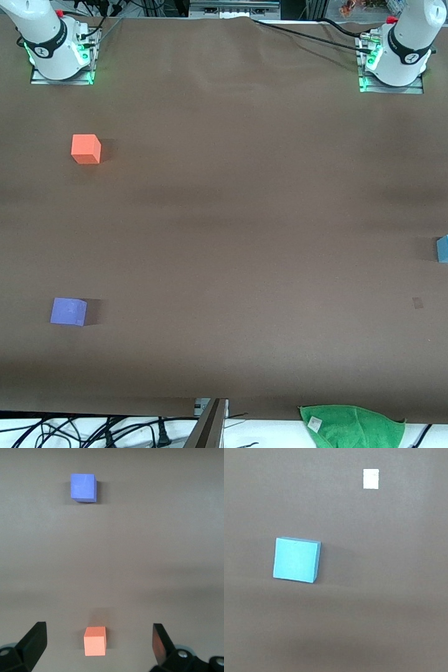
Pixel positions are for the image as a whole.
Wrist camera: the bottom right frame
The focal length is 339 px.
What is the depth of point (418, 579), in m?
0.562
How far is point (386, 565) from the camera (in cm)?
55.7
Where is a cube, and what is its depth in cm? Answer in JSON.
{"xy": [296, 560], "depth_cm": 50.8}
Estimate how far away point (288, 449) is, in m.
0.519
